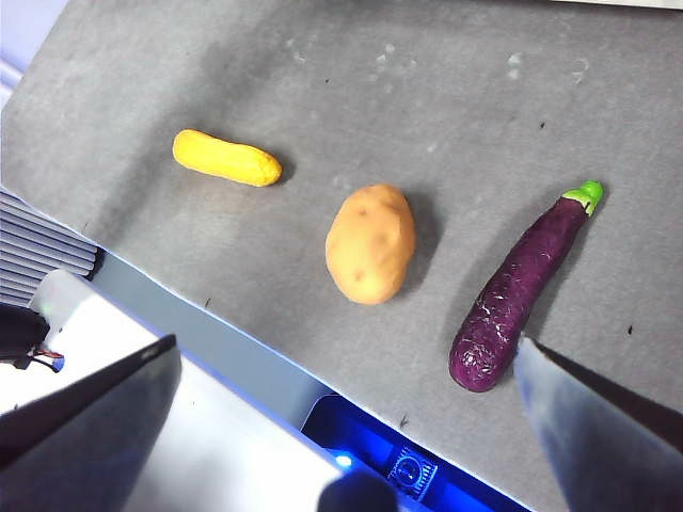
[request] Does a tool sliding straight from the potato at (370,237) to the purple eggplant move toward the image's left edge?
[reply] no
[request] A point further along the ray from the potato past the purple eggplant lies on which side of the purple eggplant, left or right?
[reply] right
